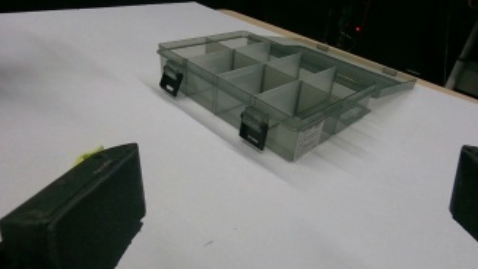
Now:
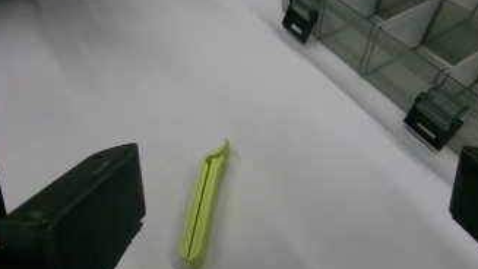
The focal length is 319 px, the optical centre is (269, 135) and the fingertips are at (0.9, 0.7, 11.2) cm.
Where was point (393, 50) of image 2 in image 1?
[227, 89]
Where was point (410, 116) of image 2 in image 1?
[241, 130]
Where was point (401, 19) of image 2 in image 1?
[235, 74]
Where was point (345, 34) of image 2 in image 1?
[207, 91]
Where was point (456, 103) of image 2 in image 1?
[260, 112]
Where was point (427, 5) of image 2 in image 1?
[253, 67]
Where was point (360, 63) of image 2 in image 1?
[211, 105]
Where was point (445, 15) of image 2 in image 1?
[270, 76]
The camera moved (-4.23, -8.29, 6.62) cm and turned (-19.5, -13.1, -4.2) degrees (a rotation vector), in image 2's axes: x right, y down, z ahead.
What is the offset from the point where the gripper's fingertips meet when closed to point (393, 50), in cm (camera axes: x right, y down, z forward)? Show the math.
Same point in image 1: (227, 89)
Lens distortion: small
Corrected for the turn = (227, 89) rotated by (19.5, 13.1, 4.2) degrees = (309, -33)
Disparity in x = 309 − 393 = -84 px
Pixels from centre = 309 − 269 = 40 px
Depth = (focal length × move right − pixels from centre × move ahead) / disparity = (319 × (-4.23) − 40 × 6.62) / (-84) = (-1349.37 − 264.8) / (-84) = -1614.17 / (-84) = 19.2 cm
Right of the camera = (x − centre x) × depth / focal length = (393 − 269) × 19.2 / 319 = 7.5 cm
Down from the camera = (y − centre y) × depth / focal length = (50 − 135) × 19.2 / 319 = -5.1 cm
From the fingertips = (right, down, depth) − fingertips = (7.5, -5.1, 19.2) − (0.9, 0.7, 11.2) = (6.6, -5.8, 8.0) cm
Is that point where the fingertips would close? no
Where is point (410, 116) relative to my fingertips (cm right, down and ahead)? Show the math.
Same point in image 1: (241, 130)
Lens distortion: small
Corrected for the turn = (241, 130) rotated by (19.5, 13.1, 4.2) degrees = (320, 16)
Disparity in y = 16 − 116 = -100 px
Pixels from centre = 16 − 135 = -119 px
Depth = (focal length × move down − pixels from centre × move ahead) / disparity = (319 × (-8.29) − (-119) × 6.62) / (-100) = (-2644.51 − (-787.78)) / (-100) = -1856.73 / (-100) = 18.6 cm
Right of the camera = (x − centre x) × depth / focal length = (410 − 269) × 18.6 / 319 = 8.2 cm
Down from the camera = (y − centre y) × depth / focal length = (116 − 135) × 18.6 / 319 = -1.1 cm
From the fingertips = (right, down, depth) − fingertips = (8.2, -1.1, 18.6) − (0.9, 0.7, 11.2) = (7.3, -1.8, 7.4) cm
Is that point where the fingertips would close? no
